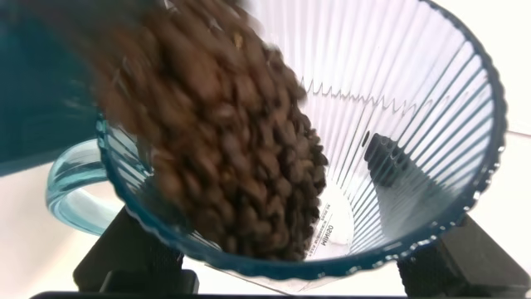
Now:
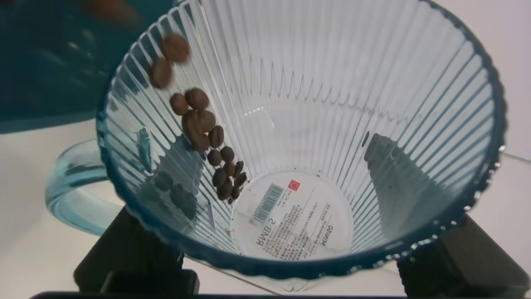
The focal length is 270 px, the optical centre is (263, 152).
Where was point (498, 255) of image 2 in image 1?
on the gripper
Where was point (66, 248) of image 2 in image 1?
hidden
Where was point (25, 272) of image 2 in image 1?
out of view
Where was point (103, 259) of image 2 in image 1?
on the gripper
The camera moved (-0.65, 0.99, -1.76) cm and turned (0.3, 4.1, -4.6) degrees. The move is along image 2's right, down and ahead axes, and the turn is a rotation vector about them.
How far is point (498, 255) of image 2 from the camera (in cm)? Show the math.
Same point in image 1: it moves with the camera, so can't triangulate
Depth by eye ≈ 6.9 cm
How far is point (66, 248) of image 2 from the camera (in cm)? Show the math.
Same point in image 1: hidden, so can't triangulate
Depth by eye ≈ 26.3 cm
